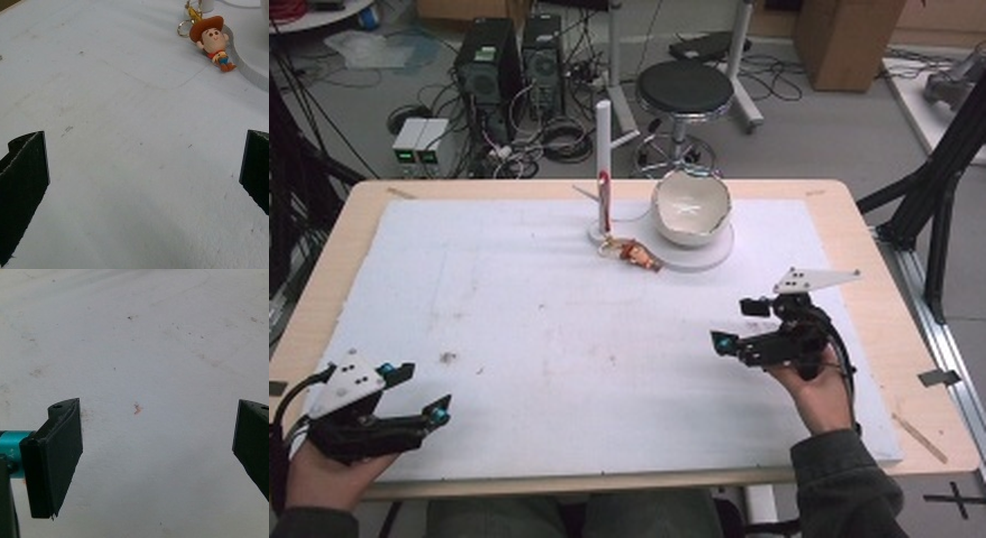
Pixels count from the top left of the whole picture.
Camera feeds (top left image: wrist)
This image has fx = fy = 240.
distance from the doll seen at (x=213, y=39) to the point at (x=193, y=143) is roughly 132 mm
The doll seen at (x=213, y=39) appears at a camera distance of 277 mm.
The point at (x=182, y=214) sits 182 mm from the camera.
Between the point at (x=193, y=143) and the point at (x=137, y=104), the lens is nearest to the point at (x=193, y=143).
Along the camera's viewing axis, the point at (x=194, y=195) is 190 mm out.
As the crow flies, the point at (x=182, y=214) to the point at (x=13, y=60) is 343 mm.
